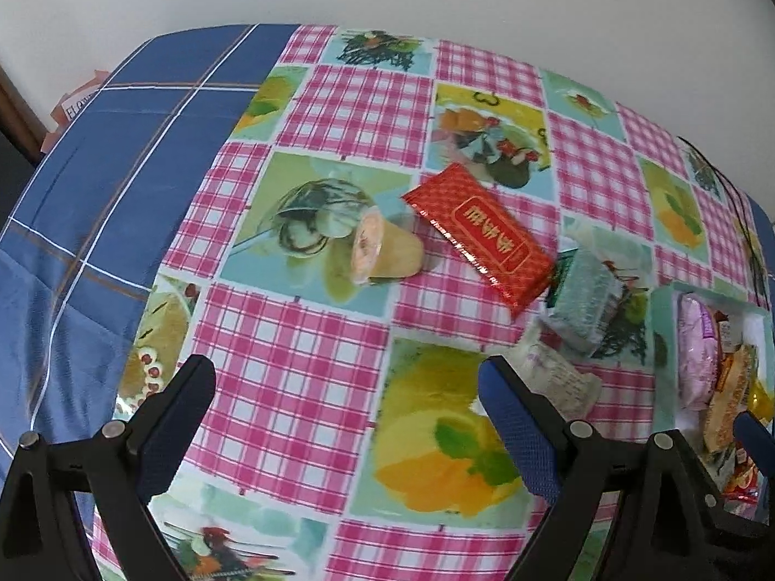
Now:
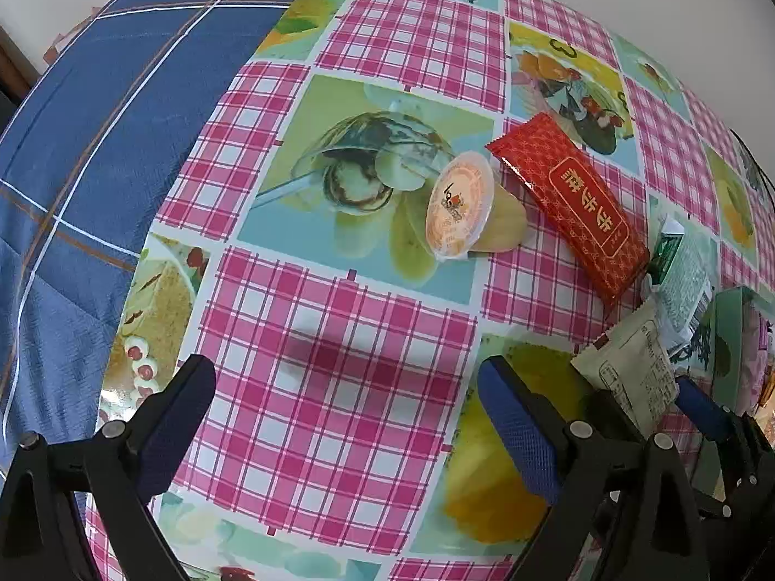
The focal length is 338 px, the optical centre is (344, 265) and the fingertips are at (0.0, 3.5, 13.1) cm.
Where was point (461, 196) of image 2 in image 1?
[367, 238]
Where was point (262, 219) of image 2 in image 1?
[237, 263]
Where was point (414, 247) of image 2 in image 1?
[341, 277]
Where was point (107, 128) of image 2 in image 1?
[121, 193]
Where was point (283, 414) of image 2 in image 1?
[250, 398]
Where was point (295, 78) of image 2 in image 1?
[260, 156]
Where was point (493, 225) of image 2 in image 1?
[387, 257]
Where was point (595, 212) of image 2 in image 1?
[495, 238]
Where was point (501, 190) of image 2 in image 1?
[399, 231]
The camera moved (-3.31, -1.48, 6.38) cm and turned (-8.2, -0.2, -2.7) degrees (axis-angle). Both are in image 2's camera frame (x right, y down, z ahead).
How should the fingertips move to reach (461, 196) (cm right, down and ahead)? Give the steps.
Same point in image 1: (367, 238)
Lens distortion: small
Corrected for the turn = (367, 238) rotated by (8.2, 0.2, 2.7) degrees = (371, 190)
Disparity in x = 371 − 461 = -90 px
Pixels from centre = 371 − 344 = 27 px
Depth = (focal length × move right − pixels from centre × move ahead) / disparity = (338 × (-3.31) − 27 × 6.38) / (-90) = (-1118.78 − 172.26) / (-90) = -1291.04 / (-90) = 14.3 cm
Right of the camera ≈ 5.2 cm
Down from the camera ≈ -3.1 cm
Offset = (right, down, depth) − fingertips = (5.2, -3.1, 14.3) − (0.0, 3.5, 13.1) = (5.2, -6.6, 1.2) cm
Between the fingers? no
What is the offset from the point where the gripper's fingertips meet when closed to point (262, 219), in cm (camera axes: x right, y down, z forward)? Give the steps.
Same point in image 1: (237, 263)
Lens distortion: too large to triangulate
Estimated depth ≈ 16.1 cm
Right of the camera = (x − centre x) × depth / focal length = (262 − 344) × 16.1 / 338 = -3.9 cm
Down from the camera = (y − centre y) × depth / focal length = (219 − 265) × 16.1 / 338 = -2.2 cm
Offset = (right, down, depth) − fingertips = (-3.9, -2.2, 16.1) − (0.0, 3.5, 13.1) = (-3.9, -5.7, 3.0) cm
Between the fingers? no
